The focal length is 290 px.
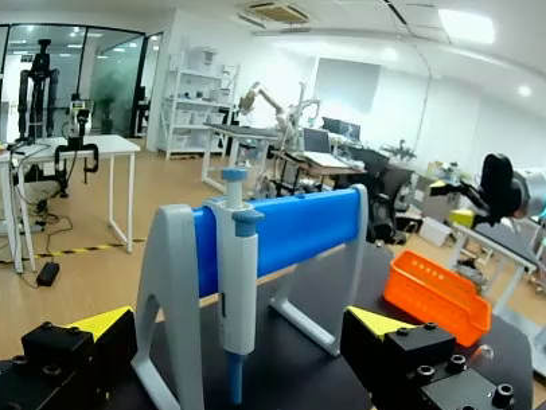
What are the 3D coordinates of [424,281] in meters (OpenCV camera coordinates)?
(0.407, 0.199, 0.665)

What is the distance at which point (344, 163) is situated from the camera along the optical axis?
96.54 inches

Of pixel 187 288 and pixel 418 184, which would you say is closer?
pixel 187 288

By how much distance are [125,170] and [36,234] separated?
189.3 centimetres

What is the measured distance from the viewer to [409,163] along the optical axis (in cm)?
445.9

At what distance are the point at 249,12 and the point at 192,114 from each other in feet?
6.410

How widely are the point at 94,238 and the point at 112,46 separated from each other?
447.4 cm

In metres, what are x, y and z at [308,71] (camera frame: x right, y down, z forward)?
(0.886, -3.046, 6.054)

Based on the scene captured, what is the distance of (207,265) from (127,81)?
5.909m

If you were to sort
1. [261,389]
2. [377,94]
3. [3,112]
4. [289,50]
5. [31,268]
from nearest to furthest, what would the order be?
[261,389] → [31,268] → [3,112] → [377,94] → [289,50]

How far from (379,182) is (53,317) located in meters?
2.306

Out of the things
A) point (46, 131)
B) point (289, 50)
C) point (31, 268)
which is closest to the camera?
point (31, 268)

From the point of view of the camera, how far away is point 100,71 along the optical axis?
168.77 inches

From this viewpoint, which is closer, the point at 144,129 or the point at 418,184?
the point at 418,184

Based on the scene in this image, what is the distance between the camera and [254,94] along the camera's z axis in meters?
2.722

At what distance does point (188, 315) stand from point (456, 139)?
5.339 m

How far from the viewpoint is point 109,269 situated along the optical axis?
1565 millimetres

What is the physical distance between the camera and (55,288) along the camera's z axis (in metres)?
1.235

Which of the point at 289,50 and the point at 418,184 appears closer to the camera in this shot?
the point at 418,184

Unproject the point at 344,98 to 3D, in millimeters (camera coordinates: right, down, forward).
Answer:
(1566, -2229, 5644)

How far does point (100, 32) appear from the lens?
12.938 ft

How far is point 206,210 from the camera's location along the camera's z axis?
206 millimetres

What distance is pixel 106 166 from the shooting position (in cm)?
338.3
